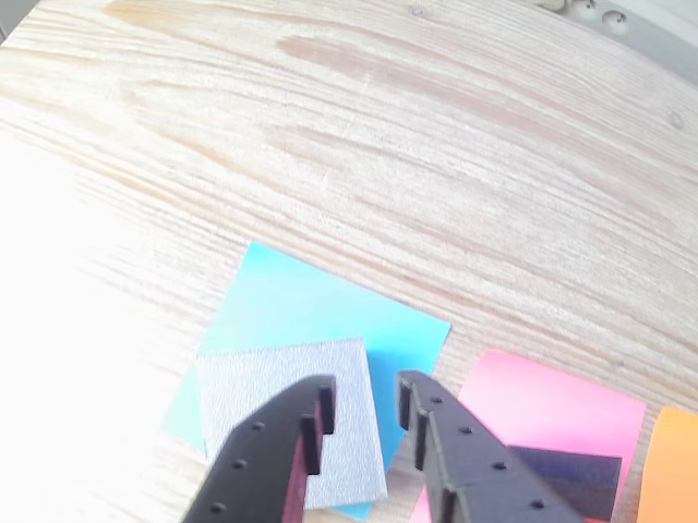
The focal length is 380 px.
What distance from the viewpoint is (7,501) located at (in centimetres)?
23.7

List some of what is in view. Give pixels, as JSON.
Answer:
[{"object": "dark block", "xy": [567, 478]}, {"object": "pink paper", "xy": [551, 409]}, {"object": "grey block", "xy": [349, 447]}]
